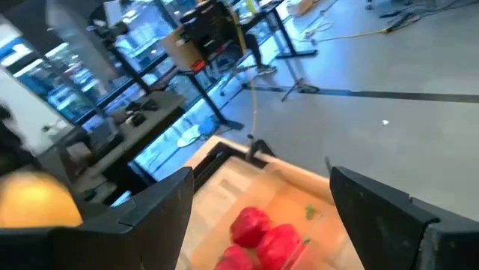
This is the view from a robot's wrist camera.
[request] How far off is the red pepper at (280, 248) from the hand's fingertips? Measure in inches.
[reply] ~11.9 inches
